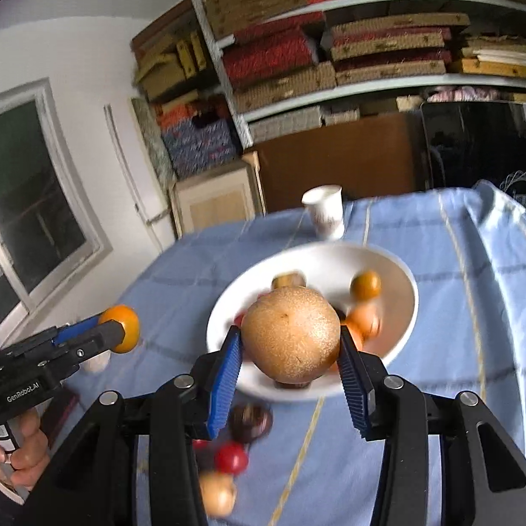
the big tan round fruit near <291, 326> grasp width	42 mm.
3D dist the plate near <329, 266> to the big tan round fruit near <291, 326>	294 mm.
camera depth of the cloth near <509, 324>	199 mm.
